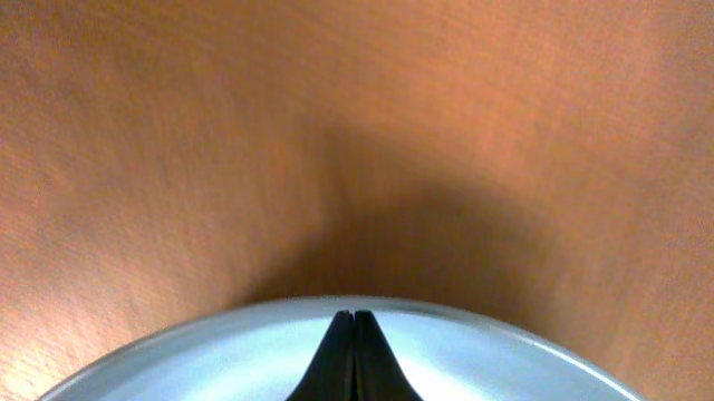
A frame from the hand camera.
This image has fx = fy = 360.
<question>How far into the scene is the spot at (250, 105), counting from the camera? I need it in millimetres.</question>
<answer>120 mm</answer>
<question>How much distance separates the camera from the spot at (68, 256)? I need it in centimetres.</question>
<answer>11.9 cm</answer>
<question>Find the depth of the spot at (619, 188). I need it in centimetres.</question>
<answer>12.1 cm</answer>
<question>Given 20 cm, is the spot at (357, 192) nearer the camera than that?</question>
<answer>yep</answer>
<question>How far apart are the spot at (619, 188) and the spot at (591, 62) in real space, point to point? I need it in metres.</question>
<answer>0.044 m</answer>
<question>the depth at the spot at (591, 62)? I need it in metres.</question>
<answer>0.121 m</answer>
